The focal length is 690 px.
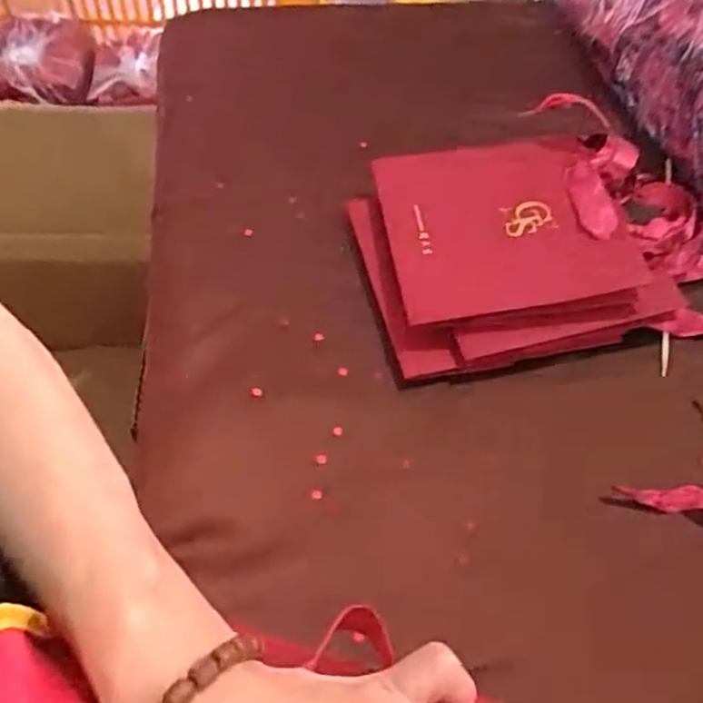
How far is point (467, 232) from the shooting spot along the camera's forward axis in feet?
1.41

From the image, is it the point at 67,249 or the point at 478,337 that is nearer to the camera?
the point at 478,337

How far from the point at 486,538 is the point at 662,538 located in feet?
0.31

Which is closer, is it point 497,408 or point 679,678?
point 679,678

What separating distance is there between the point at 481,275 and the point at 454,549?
158 millimetres

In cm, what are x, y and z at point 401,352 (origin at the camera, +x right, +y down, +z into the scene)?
(2.9, 0.1, 39.8)

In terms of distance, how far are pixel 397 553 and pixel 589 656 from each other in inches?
3.98

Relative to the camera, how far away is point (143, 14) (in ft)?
3.64

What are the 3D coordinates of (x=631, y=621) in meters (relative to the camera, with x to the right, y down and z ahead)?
(0.137, 0.132, 0.338)

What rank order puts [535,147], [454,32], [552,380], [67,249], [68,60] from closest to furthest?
[552,380]
[535,147]
[454,32]
[67,249]
[68,60]

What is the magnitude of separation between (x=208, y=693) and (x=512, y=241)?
30.9 centimetres

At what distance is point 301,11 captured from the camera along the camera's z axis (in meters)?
0.62

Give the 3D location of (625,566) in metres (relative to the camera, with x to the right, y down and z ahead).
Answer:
(0.139, 0.109, 0.352)

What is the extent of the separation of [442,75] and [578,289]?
308mm

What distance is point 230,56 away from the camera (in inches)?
23.69

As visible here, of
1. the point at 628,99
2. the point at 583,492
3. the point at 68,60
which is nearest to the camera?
the point at 583,492

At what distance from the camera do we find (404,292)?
15.85 inches

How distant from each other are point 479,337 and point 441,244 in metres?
0.07

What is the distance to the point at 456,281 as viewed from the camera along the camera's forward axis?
405mm

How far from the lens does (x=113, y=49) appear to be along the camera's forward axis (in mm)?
1033

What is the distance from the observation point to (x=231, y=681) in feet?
0.70

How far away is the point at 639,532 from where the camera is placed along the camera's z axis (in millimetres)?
361

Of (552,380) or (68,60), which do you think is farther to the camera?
(68,60)
